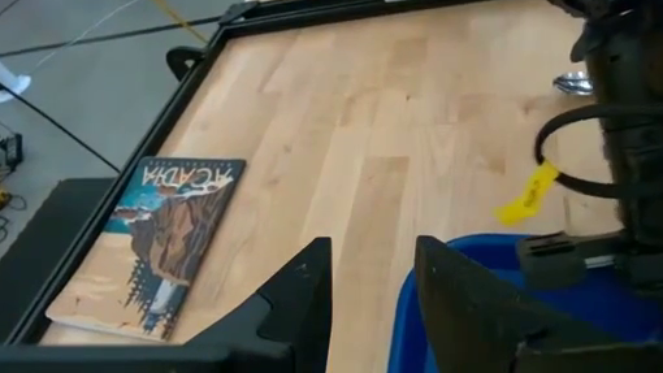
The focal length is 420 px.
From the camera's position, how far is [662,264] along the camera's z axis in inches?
9.02

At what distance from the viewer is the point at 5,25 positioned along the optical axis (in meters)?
4.341

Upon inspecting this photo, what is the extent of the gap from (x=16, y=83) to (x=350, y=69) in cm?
365.4

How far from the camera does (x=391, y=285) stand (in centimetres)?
35.7

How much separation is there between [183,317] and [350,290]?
0.539 feet

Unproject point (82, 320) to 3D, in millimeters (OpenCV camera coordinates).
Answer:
(-250, 134, 422)

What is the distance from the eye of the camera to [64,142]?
2.586m

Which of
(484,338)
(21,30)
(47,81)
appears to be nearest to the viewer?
(484,338)

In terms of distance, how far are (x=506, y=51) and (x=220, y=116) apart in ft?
1.255

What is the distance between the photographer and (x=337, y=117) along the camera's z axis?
1.693 feet

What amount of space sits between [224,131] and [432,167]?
290 mm

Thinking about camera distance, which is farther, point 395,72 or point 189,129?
point 189,129

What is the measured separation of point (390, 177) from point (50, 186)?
2496mm

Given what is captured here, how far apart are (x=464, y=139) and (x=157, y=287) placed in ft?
1.136

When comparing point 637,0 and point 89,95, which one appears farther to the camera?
point 89,95

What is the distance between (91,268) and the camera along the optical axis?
1.536 feet

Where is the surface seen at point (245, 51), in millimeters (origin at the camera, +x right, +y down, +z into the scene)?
(-141, -221, 689)

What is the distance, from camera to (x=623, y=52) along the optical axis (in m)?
0.213

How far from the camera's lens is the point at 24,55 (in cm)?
367.9

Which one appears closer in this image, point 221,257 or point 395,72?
point 221,257

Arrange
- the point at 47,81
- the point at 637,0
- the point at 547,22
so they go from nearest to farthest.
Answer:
the point at 637,0 → the point at 547,22 → the point at 47,81

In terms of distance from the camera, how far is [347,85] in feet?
1.802

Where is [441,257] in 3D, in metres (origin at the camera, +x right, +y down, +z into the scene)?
(0.023, 0.015, 0.089)
